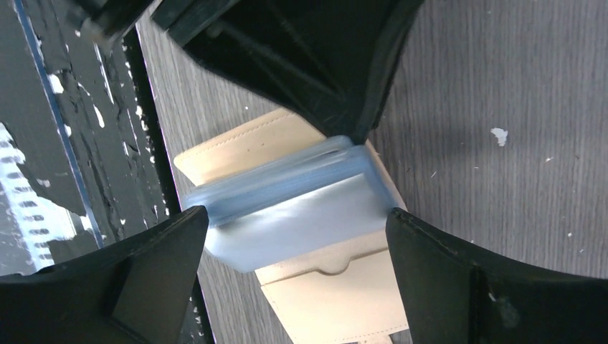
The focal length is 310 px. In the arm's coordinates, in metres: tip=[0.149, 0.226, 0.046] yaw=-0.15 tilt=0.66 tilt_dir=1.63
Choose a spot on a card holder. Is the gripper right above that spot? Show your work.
Card holder: pixel (330, 270)
Where the gripper would land: (293, 213)
Gap right in the picture ≈ 0.017 m
Gap up in the picture ≈ -0.046 m
Picture right, in the arm's axes = (cos(yaw), sin(yaw)) = (cos(-0.15), sin(-0.15)) = (0.989, -0.149)
Picture up, in the arm's axes = (-sin(yaw), cos(yaw)) = (0.149, 0.989)
Move = gap right * picture right + gap up * picture up = 0.017 * (0.989, -0.149) + (-0.046) * (0.149, 0.989) = (0.010, -0.048) m
New position = tip + move = (0.149, 0.226) + (0.010, -0.048) = (0.159, 0.178) m
Distance to move = sqrt(0.010^2 + (-0.048)^2) = 0.049 m
Lined up (within 0.02 m)? 0.049 >= 0.02, so no
